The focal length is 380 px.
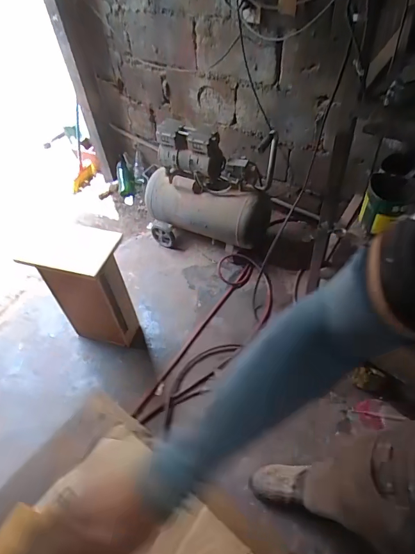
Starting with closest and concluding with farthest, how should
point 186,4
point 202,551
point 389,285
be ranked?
point 389,285
point 202,551
point 186,4

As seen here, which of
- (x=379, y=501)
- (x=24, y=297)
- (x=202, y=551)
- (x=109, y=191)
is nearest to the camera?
(x=379, y=501)

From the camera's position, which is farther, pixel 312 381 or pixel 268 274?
pixel 268 274

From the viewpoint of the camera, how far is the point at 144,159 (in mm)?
2442

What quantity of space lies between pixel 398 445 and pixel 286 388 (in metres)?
0.317

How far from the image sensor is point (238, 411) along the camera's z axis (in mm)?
385

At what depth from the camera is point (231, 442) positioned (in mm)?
373

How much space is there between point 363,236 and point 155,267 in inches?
38.73

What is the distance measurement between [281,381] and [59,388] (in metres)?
1.434

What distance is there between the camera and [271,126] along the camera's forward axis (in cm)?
171.2

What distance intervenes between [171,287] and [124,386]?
0.515m

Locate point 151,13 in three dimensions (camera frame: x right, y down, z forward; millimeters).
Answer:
(-249, -1166, 1704)

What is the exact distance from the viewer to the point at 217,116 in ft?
6.199

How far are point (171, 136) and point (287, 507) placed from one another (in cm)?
148.5

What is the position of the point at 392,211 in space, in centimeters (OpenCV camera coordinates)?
(63.1, -22.0, 129.6)

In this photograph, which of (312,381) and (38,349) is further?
(38,349)

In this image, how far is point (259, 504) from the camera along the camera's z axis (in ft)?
4.030

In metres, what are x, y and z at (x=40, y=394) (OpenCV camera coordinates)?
(-0.696, 0.487, 1.565)

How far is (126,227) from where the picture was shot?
7.396 ft

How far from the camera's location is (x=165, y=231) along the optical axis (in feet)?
6.397

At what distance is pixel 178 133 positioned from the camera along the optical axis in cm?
162.3

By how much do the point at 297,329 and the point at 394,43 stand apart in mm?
1139

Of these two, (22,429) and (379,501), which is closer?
(379,501)
